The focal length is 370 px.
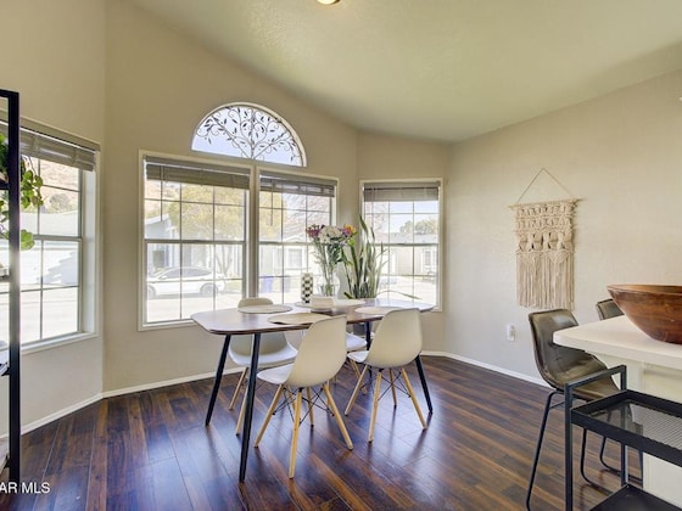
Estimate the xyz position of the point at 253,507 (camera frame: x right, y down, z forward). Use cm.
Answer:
(-41, 119, 176)

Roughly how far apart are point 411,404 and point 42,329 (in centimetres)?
280

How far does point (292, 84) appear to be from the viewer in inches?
147

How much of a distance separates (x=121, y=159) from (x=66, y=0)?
1128mm

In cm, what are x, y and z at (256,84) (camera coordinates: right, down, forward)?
(-85, -173, 378)

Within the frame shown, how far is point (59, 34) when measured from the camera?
8.81 feet

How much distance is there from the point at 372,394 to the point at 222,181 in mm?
2414

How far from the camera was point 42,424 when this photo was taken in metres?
2.60

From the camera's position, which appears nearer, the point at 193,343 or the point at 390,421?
the point at 390,421

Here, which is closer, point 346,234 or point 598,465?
point 598,465

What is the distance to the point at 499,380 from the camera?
3445 millimetres

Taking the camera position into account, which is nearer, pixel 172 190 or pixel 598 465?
pixel 598 465

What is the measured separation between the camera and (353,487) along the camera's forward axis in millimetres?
1904

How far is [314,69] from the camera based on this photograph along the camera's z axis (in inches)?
130

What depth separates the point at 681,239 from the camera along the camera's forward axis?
2450mm

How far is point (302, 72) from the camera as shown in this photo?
11.2 feet

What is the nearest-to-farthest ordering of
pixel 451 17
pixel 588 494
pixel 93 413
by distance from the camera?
1. pixel 588 494
2. pixel 451 17
3. pixel 93 413

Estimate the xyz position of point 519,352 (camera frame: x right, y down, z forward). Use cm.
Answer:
(171, 93, 348)

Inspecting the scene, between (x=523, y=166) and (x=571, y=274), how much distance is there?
3.65 feet

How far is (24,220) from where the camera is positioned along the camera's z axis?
8.68 ft

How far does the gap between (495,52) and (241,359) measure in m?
2.74

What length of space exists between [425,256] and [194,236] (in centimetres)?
251

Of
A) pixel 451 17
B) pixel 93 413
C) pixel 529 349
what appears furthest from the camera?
pixel 529 349
